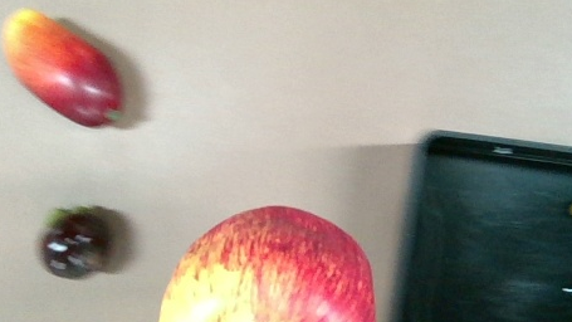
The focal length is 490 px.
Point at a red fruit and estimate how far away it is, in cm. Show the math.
Position in the image: (54, 64)
Edges: (3, 30), (120, 108)
Size in the image = √((120 - 3)² + (108 - 30)²) = 141 px
True size ≈ 11.7 cm
Depth = focal length × true size / size in the image = 490 × 11.7 / 141 = 40.7 cm
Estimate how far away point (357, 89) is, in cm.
41.9
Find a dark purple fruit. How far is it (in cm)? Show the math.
Position in the image: (77, 235)
Edges: (76, 209), (76, 278)
Size in the image = 278 - 209 = 69 px
True size ≈ 6.0 cm
Depth = focal length × true size / size in the image = 490 × 6.0 / 69 = 42.6 cm
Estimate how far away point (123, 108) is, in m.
0.445
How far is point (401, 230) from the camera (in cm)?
42.6
